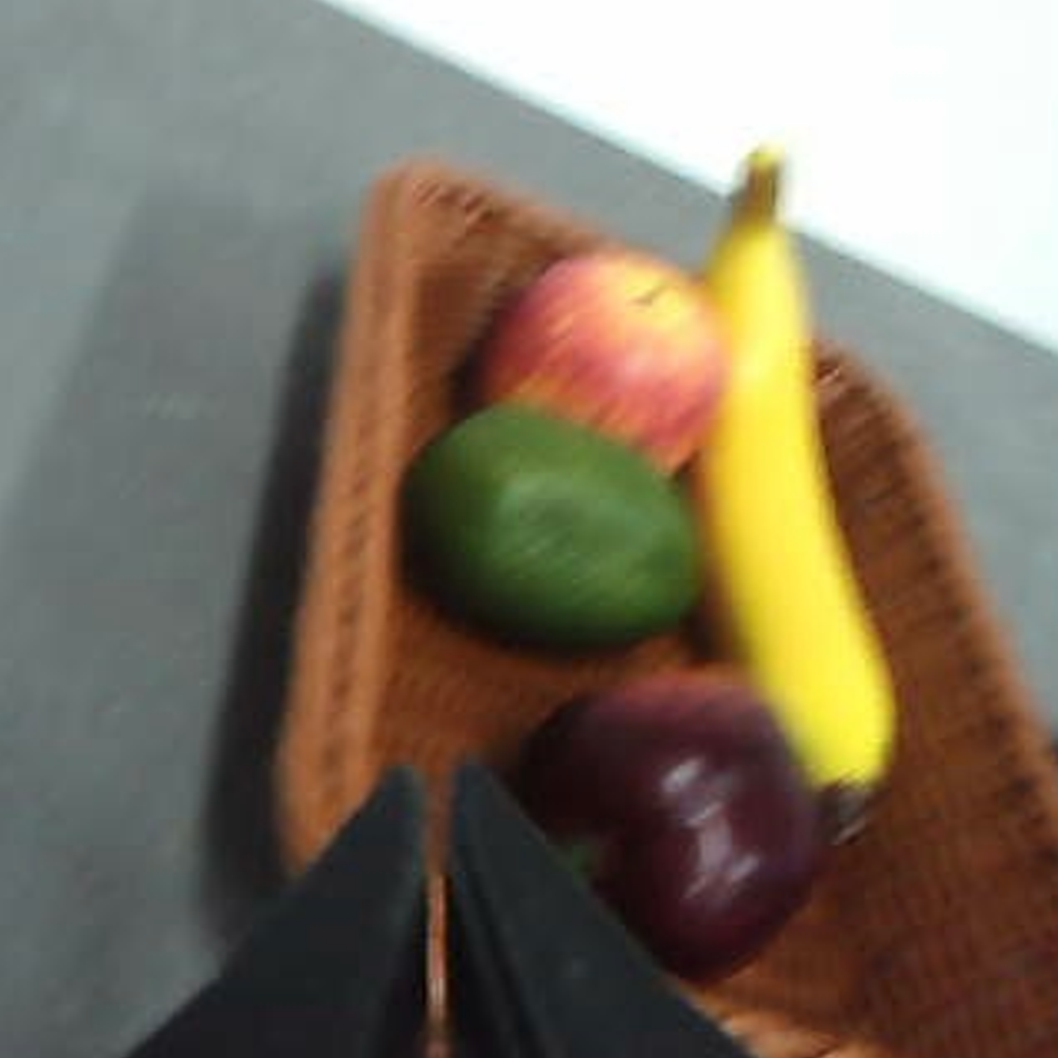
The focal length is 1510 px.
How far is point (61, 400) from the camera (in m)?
0.401
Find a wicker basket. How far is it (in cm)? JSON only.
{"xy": [1013, 1049], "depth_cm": 32.2}
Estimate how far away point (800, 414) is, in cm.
45.1
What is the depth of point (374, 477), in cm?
33.0
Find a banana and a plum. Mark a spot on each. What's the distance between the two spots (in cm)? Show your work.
Banana: pixel (786, 497), depth ≈ 42.9 cm
Plum: pixel (687, 813), depth ≈ 29.5 cm
Offset in the image plane ≈ 7.6 cm
Depth offset = 42.9 - 29.5 = 13.4 cm
Total distance = √(offset in the image plane² + depth offset²) = √(7.6² + 13.4²) = 15.4 cm
